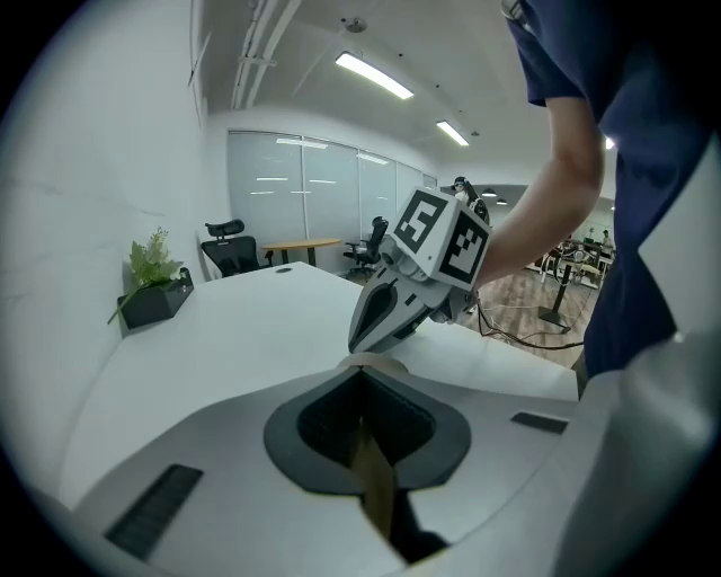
Of the two, the surface at (323, 161) and the surface at (330, 342), which is closest to the camera? Answer in a sentence.
The closer one is the surface at (330, 342).

Which object, the surface at (379, 142) or the surface at (302, 356), has more distance to the camera? Answer in a sentence.
It's the surface at (379, 142).

The surface at (332, 186) vs the surface at (411, 222): is the first one nearer the camera?
Nope

Along the viewing direction, how far away is the surface at (439, 275)? Answer in a sentence.
It's about 5.0 inches away.

Determine the distance from the surface at (330, 342) to the surface at (439, 275). Tell me briefly.
~7.8 inches

Not the pixel distance, the real one: how far is the surface at (379, 142) from the surface at (302, 356)? Tell me briefly.
Around 162.8 inches, point to point.

